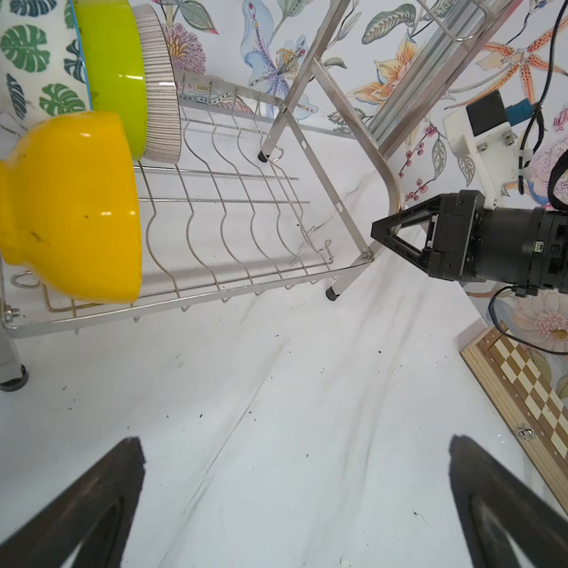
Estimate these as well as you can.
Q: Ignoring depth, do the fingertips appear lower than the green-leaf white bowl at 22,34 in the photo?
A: Yes.
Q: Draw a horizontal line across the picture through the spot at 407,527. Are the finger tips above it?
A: Yes.
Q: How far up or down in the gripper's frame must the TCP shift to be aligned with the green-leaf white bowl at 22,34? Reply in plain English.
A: It's 124 mm up in the gripper's frame.
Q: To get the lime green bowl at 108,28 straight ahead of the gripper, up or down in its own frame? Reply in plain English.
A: It's up.
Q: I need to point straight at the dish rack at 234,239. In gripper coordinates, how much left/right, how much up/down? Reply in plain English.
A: Move 70 mm left and 44 mm down.
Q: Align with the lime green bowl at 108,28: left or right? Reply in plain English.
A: For the lime green bowl at 108,28, it's left.
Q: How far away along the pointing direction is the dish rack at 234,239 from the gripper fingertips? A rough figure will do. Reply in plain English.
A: Around 293 mm to go.
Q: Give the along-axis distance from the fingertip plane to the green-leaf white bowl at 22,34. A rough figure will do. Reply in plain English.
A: Estimated 175 mm.
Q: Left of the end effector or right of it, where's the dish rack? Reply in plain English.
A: That's left.
